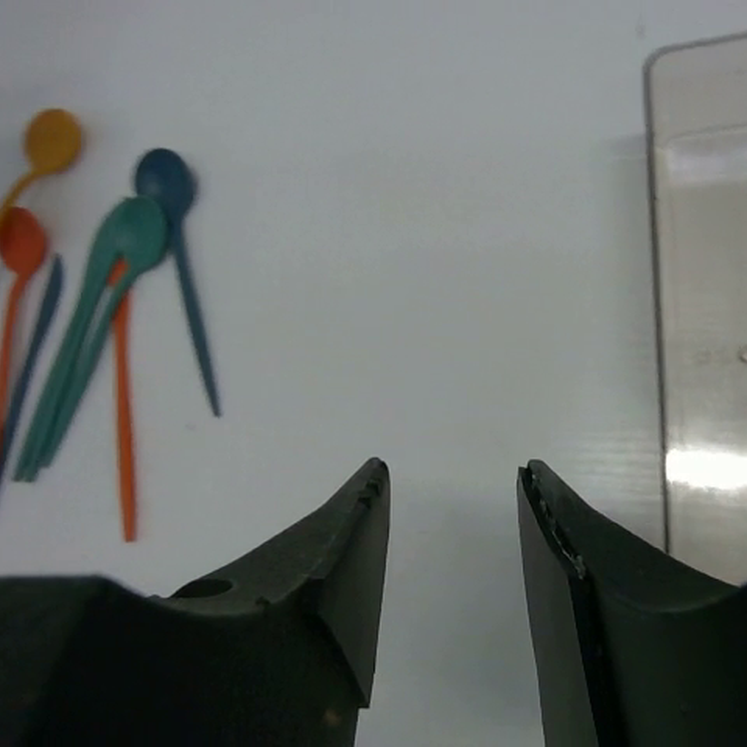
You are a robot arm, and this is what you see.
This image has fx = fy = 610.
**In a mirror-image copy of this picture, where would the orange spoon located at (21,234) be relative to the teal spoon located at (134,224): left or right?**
Right

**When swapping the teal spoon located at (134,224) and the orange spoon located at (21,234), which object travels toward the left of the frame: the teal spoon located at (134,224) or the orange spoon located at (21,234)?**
The teal spoon

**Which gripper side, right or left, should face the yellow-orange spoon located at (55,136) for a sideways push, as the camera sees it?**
Left

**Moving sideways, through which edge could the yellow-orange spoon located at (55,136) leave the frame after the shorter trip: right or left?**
Left

